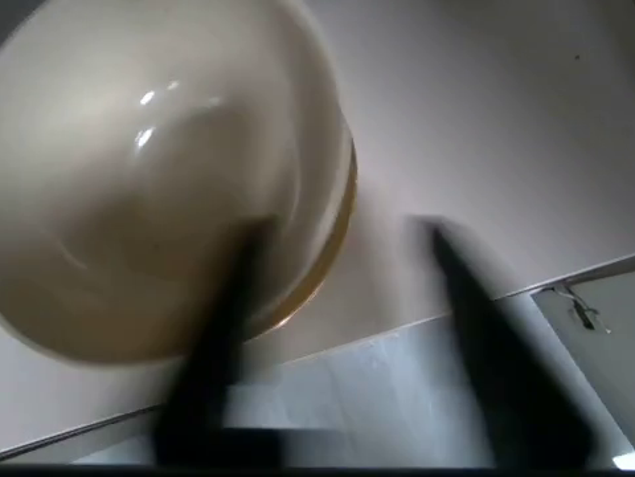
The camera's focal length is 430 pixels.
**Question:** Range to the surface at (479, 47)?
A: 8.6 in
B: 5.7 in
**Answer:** A

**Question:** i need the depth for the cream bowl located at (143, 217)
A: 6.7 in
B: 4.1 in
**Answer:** A

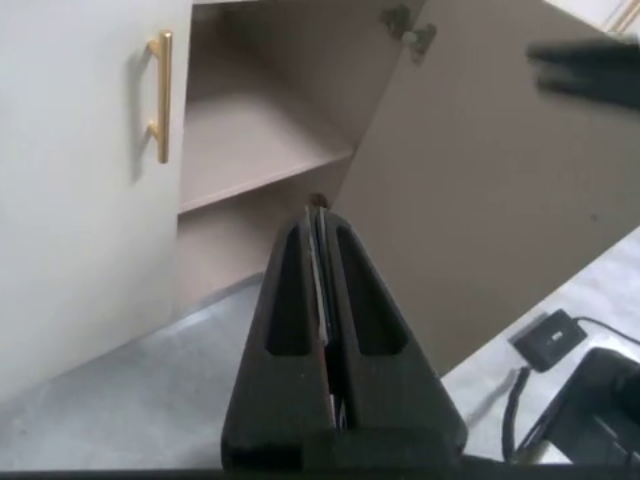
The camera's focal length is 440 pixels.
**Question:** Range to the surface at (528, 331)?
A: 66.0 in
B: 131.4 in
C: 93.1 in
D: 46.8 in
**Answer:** D

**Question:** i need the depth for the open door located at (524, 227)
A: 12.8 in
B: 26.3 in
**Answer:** B

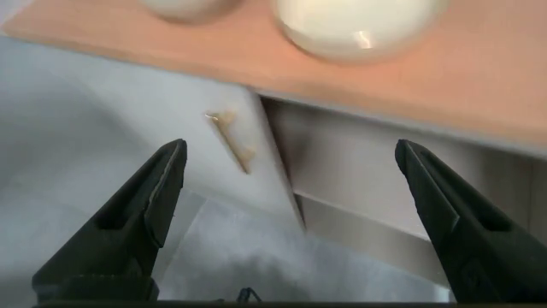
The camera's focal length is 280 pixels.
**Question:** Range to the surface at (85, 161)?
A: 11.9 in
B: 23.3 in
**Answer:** B

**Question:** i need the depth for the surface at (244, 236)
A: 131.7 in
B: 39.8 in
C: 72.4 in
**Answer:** B

